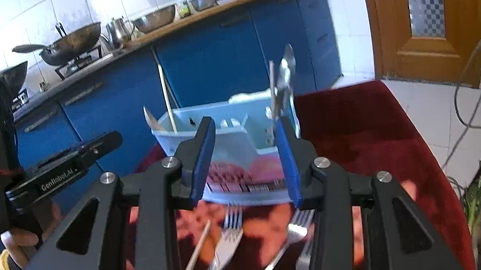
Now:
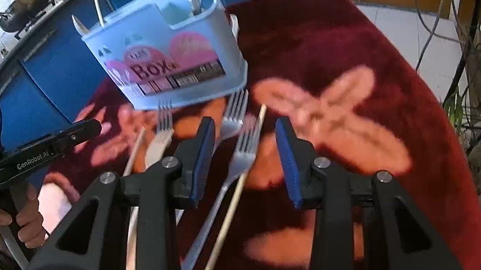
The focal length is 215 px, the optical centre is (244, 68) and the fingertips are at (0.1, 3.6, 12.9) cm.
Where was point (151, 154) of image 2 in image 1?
[221, 252]
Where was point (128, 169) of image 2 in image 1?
[194, 256]
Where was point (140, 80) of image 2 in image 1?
[212, 181]
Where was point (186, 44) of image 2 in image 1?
[267, 165]
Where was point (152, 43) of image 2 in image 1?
[235, 161]
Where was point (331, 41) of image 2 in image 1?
[384, 155]
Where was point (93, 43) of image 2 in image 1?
[166, 141]
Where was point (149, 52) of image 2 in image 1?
[230, 166]
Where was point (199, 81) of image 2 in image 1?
[270, 189]
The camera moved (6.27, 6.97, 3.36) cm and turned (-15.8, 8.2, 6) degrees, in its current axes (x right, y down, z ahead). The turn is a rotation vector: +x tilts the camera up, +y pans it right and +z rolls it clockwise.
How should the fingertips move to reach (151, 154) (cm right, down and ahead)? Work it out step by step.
Match in image 1: (221, 252)
Lens distortion: too large to triangulate
Depth ≈ 20.1 cm
Right of the camera ≈ -9.9 cm
Down from the camera ≈ 9.3 cm
From the fingertips = (right, down, depth) - fingertips = (-9.9, 9.3, 20.1) - (0.1, 3.6, 12.9) = (-10.0, 5.7, 7.2) cm
Would closing now pinch that exact spot? no
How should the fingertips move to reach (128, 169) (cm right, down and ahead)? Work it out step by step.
Match in image 1: (194, 256)
Lens distortion: too large to triangulate
Depth ≈ 20.1 cm
Right of the camera ≈ -13.3 cm
Down from the camera ≈ 11.6 cm
From the fingertips = (right, down, depth) - fingertips = (-13.3, 11.6, 20.1) - (0.1, 3.6, 12.9) = (-13.4, 8.0, 7.2) cm
Would closing now pinch that exact spot? no
